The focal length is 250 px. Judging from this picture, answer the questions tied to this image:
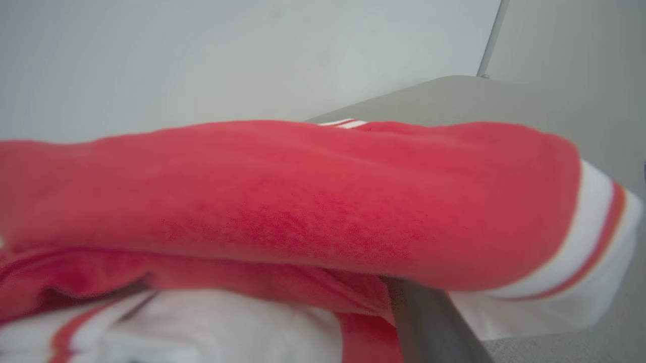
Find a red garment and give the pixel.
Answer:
(303, 201)

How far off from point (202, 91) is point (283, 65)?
0.142 m

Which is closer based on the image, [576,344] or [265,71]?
[576,344]

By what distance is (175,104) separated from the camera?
35.4cm

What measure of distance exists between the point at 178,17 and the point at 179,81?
81mm

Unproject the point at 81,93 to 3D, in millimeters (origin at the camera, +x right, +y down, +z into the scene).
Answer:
(-301, -134, 279)

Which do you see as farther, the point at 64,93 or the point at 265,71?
the point at 265,71

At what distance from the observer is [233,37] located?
13.71 inches

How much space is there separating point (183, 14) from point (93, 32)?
106 millimetres

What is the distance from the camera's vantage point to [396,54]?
54.1cm

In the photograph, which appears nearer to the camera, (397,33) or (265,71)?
(265,71)

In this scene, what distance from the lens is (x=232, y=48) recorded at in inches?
13.99

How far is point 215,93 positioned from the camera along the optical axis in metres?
0.378

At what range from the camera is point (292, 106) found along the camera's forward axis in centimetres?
46.6

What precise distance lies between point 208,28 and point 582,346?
1.651 feet

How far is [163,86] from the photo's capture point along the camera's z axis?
0.331 metres

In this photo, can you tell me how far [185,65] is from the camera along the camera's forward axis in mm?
333

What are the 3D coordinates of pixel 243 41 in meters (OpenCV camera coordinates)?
(-0.123, -0.243, 0.359)
